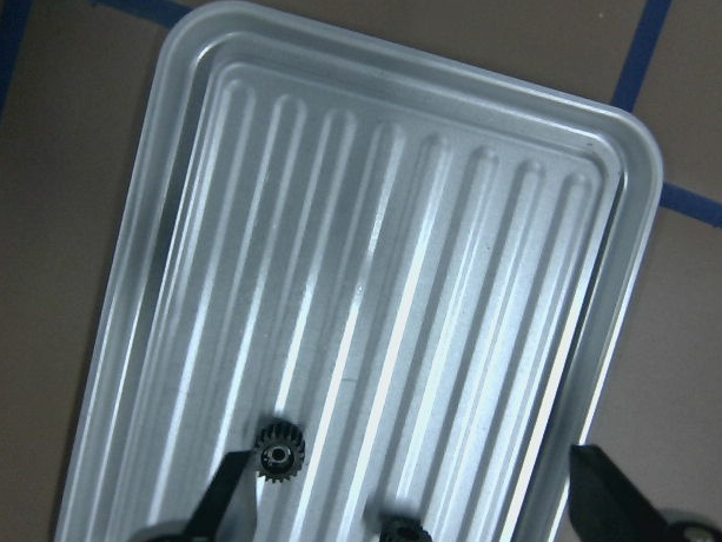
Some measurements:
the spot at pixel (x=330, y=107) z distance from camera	21.5 cm.
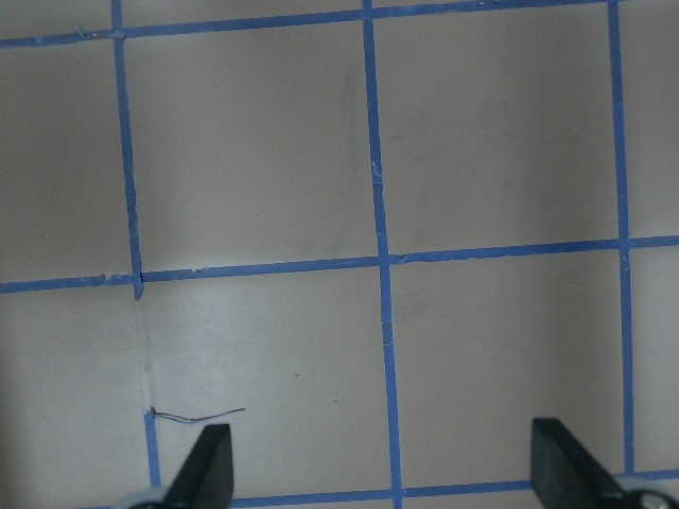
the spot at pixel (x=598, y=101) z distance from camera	47.8 cm.
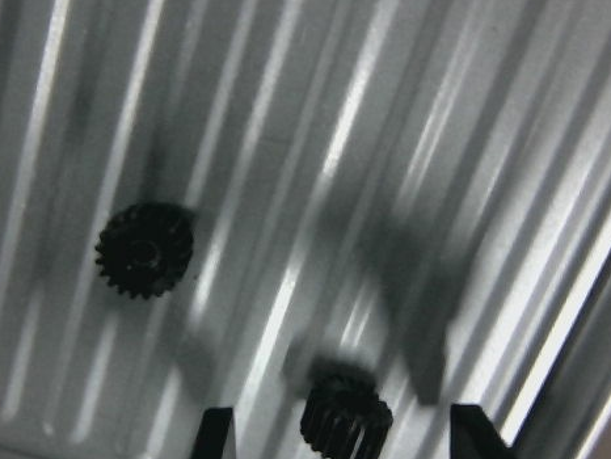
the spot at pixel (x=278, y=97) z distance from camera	14.1 cm.
